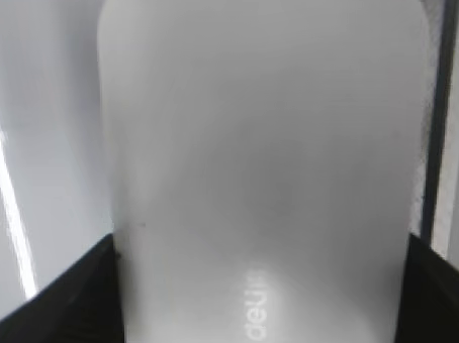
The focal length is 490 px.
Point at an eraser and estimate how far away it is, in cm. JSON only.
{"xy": [264, 169], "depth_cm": 9.5}
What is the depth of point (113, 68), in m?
0.091
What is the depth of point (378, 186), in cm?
9.6
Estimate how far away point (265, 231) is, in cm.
9.9
